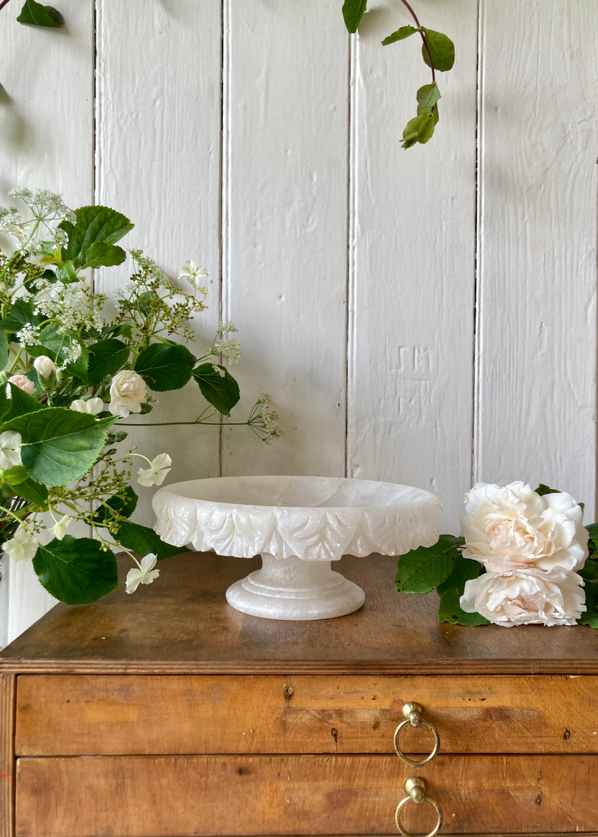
Query: What is the depth value of the white rose bloom at (523,529)? Tell me briefly.
Result: 59.9 cm, roughly.
Query: From end to end, how long is the carved alabaster pedestal dish at (295,534)? Answer in a sentence.
Result: I make the carved alabaster pedestal dish at (295,534) about 22.2 cm.
Query: What is the longest measurement of the white rose bloom at (523,529)? Tell me briefly.
Result: 10.4 cm, roughly.
Query: Measure how far the carved alabaster pedestal dish at (295,534) and the pedestal base of dish at (295,590) are from each other. Tell me briefly.
Result: Roughly 9.9 cm in a straight line.
